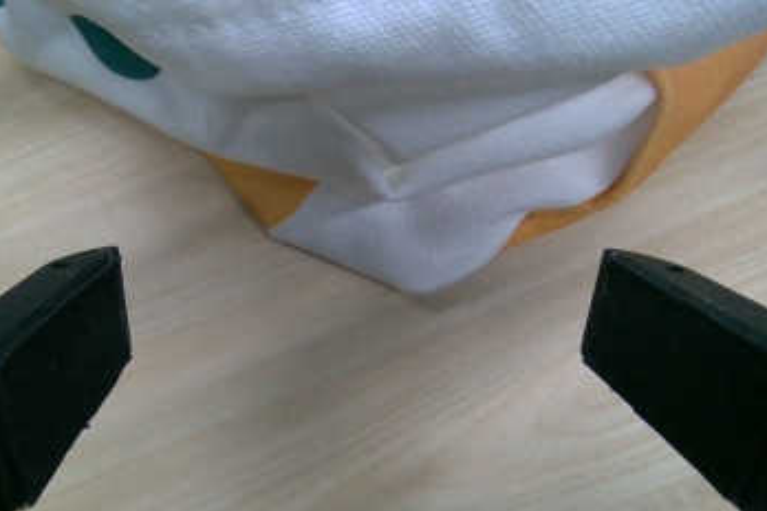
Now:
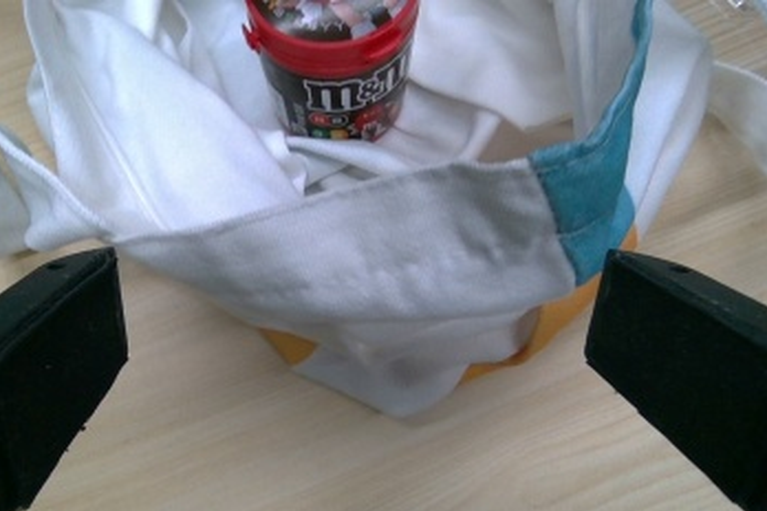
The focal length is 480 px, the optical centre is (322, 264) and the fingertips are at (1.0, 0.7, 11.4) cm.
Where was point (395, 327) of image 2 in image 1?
[449, 123]
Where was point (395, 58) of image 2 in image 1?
out of view
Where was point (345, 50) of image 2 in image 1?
out of view
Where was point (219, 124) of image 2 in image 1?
out of view
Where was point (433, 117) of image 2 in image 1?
out of view
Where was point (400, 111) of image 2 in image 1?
out of view
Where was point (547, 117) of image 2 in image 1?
out of view
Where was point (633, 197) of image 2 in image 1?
out of view
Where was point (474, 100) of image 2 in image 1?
out of view
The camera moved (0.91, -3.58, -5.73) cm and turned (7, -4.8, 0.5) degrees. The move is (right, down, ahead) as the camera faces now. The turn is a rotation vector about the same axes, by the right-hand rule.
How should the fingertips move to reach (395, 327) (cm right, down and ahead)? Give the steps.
Same point in image 1: (449, 123)
Lens distortion: small
Without the rotation = (449, 123) rotated by (-7, 4.8, -0.5) degrees = (488, 181)
Disparity in y = 181 - 327 = -146 px
Pixels from centre = 181 - 264 = -83 px
Depth = (focal length * move down - pixels from centre * move ahead) / disparity = (480 * (-3.58) - (-83) * (-5.73)) / (-146) = (-1718.4 - 475.59) / (-146) = -2193.99 / (-146) = 15.0 cm
Right of the camera = (x - centre x) * depth / focal length = (395 - 322) * 15.0 / 480 = 2.3 cm
Down from the camera = (y - centre y) * depth / focal length = (327 - 264) * 15.0 / 480 = 2.0 cm
Offset = (right, down, depth) - fingertips = (2.3, 2.0, 15.0) - (1.0, 0.7, 11.4) = (1.3, 1.3, 3.6) cm
Between the fingers? no
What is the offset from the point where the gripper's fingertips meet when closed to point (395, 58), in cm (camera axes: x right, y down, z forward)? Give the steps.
Same point in image 1: out of view, so can't triangulate
Depth by eye ~ 17.3 cm
Right of the camera = (x - centre x) * depth / focal length = (395 - 322) * 17.3 / 480 = 2.6 cm
Down from the camera = (y - centre y) * depth / focal length = (58 - 264) * 17.3 / 480 = -7.4 cm
Offset = (right, down, depth) - fingertips = (2.6, -7.4, 17.3) - (1.0, 0.7, 11.4) = (1.6, -8.1, 5.9) cm
Between the fingers? no
